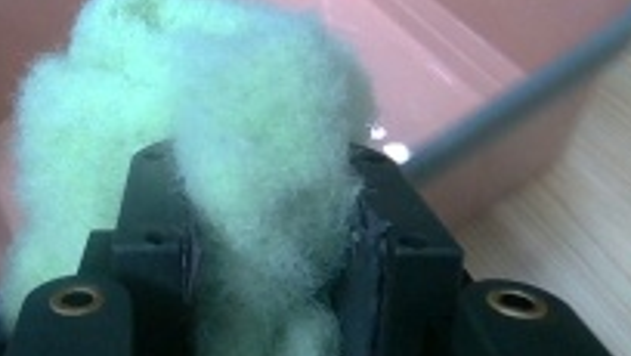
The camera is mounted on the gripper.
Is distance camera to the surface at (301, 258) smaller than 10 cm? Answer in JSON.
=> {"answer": true}
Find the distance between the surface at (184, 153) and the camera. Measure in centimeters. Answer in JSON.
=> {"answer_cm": 8.5}
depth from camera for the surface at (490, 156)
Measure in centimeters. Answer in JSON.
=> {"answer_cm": 22.9}
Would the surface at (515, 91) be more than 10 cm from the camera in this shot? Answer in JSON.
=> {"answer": true}
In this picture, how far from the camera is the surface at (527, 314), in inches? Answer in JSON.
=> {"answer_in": 2.9}
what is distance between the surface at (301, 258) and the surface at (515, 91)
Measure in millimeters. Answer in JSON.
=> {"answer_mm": 128}
